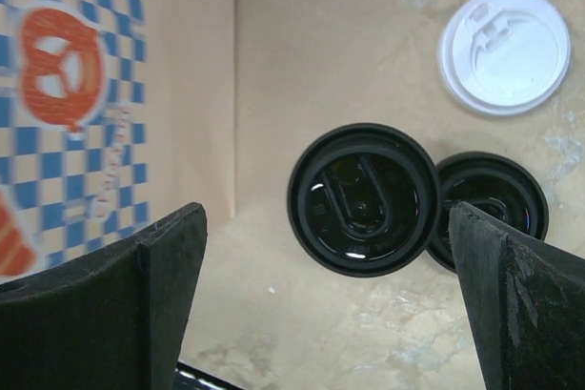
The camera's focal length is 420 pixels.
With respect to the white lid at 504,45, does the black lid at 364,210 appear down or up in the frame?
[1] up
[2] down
[2] down

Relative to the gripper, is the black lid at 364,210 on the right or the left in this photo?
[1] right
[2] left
[1] right

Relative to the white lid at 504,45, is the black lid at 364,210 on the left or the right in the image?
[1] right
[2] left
[2] left

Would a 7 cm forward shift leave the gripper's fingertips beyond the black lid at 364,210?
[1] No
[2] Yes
[2] Yes

